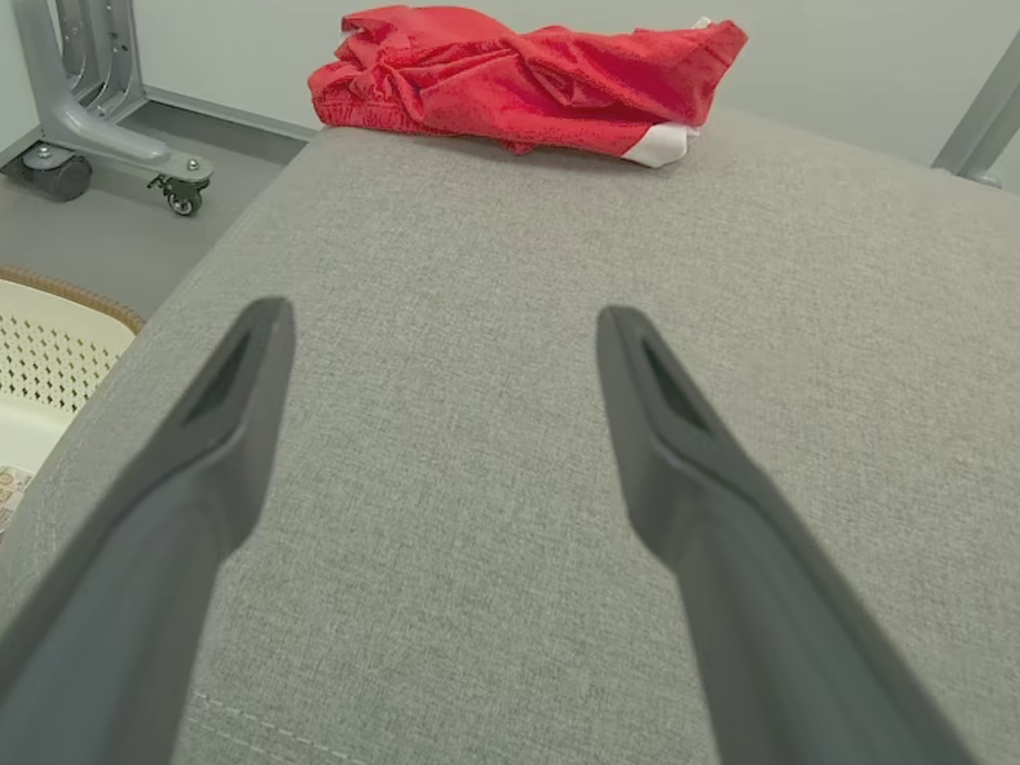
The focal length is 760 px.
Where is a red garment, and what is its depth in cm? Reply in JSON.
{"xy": [435, 76], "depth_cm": 44.3}
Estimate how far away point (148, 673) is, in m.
0.065
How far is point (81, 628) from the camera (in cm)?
6.2
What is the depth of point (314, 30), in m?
0.860
